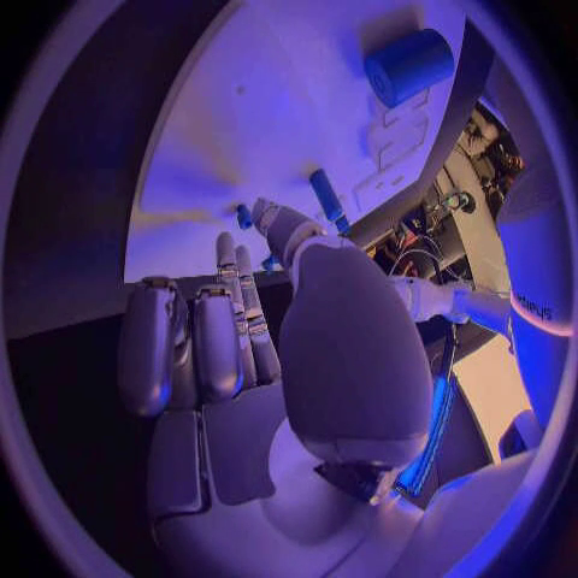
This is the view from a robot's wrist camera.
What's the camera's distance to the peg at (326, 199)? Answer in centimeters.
Around 13.1 centimetres.

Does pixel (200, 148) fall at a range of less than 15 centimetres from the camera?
Yes.

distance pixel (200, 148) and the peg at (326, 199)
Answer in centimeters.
Around 10.3 centimetres.

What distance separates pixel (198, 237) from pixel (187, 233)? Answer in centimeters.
Around 1.6 centimetres.

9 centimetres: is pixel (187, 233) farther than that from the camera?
Yes.

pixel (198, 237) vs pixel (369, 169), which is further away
Pixel (369, 169).

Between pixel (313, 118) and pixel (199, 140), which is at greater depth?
Pixel (313, 118).

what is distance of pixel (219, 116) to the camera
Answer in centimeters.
Around 6.6 centimetres.

